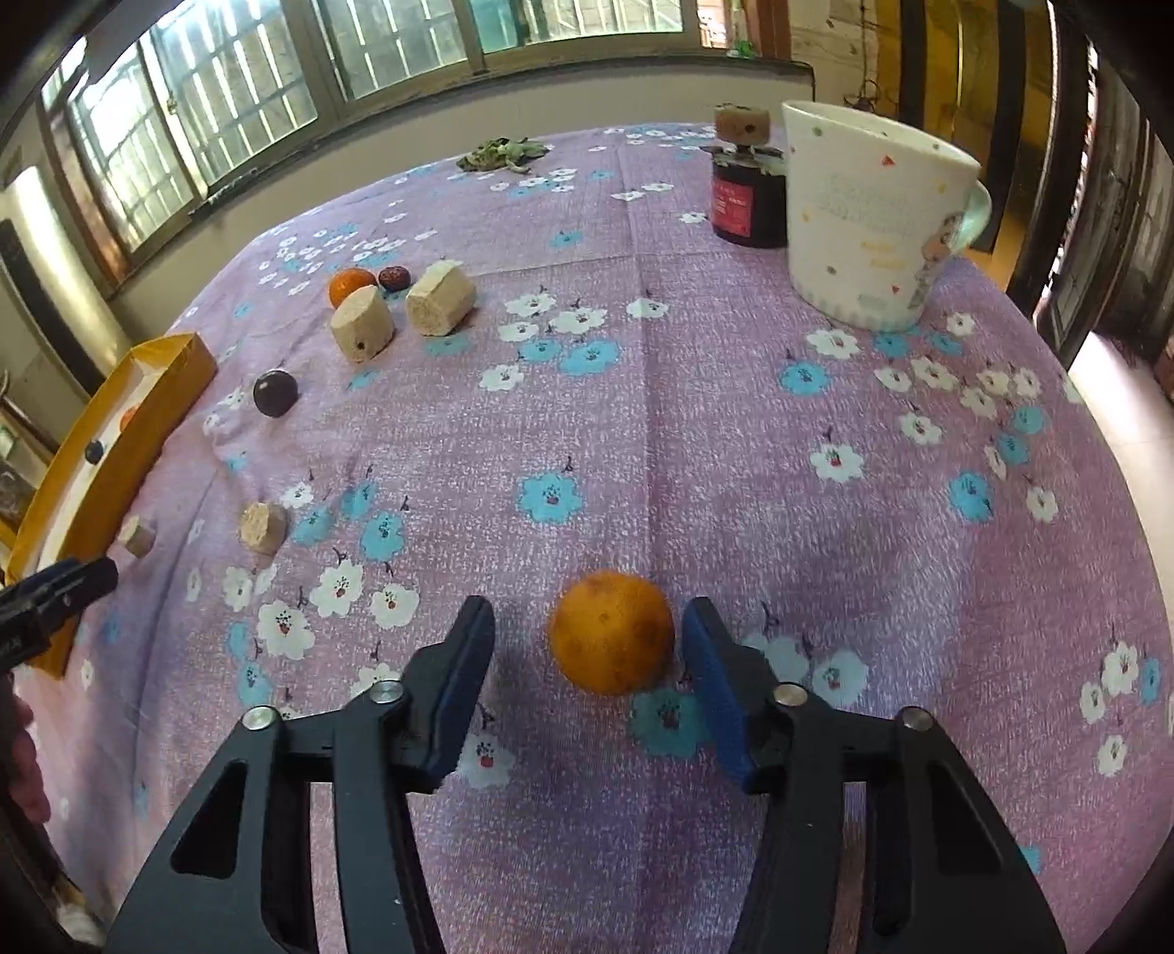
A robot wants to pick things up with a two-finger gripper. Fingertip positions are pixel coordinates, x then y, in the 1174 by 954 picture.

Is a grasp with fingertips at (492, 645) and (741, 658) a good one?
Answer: Yes

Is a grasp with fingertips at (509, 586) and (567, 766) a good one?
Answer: No

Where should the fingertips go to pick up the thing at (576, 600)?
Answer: [[519, 670], [708, 609]]

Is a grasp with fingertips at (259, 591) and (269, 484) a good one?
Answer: Yes

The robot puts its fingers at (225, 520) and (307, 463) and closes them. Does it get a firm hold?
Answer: No

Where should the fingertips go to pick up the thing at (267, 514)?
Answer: [[241, 571], [293, 489]]

